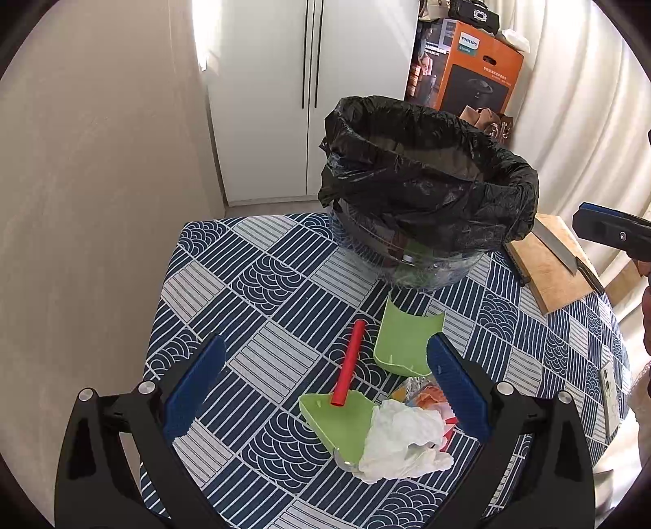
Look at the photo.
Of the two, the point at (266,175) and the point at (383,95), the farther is the point at (266,175).
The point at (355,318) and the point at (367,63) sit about 48 inches from each other.
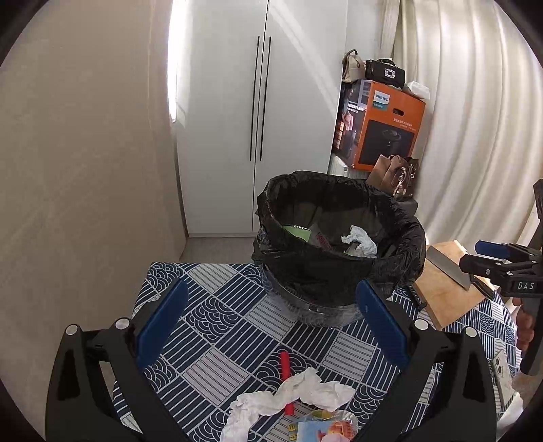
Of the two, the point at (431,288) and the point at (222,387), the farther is the point at (431,288).
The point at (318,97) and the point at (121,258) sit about 51 inches from each other.
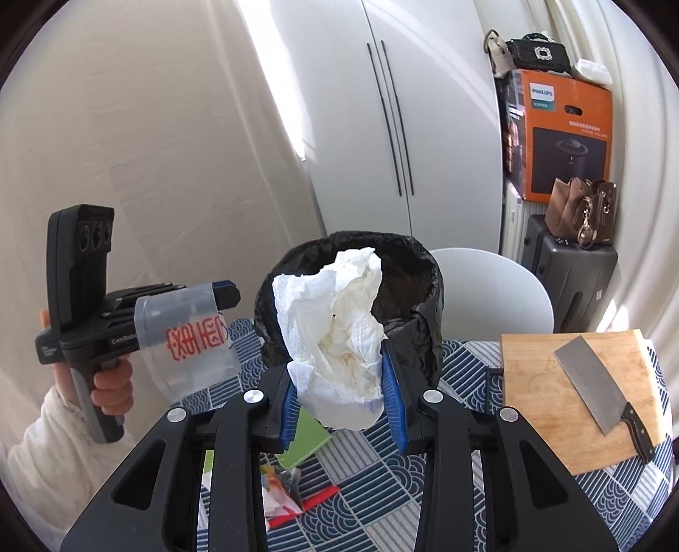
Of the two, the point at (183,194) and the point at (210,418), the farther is the point at (183,194).
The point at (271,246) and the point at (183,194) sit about 19 inches from each other.
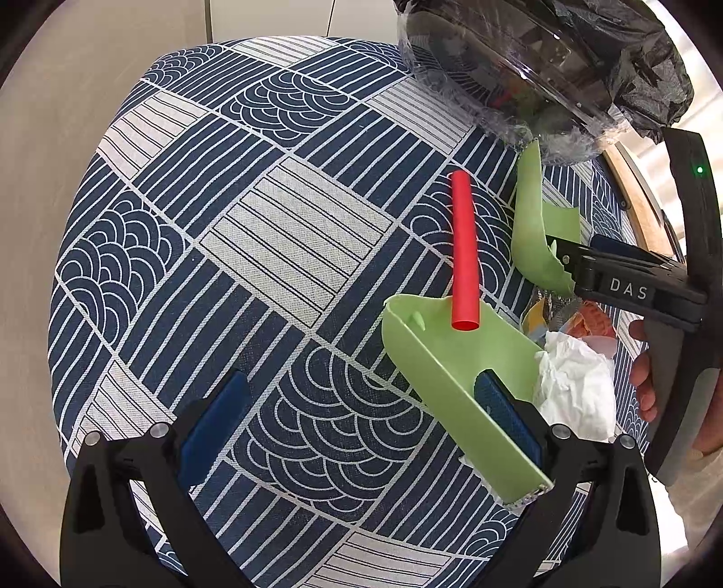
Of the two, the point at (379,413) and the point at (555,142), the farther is the point at (555,142).
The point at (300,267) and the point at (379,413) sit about 3 inches from each other.
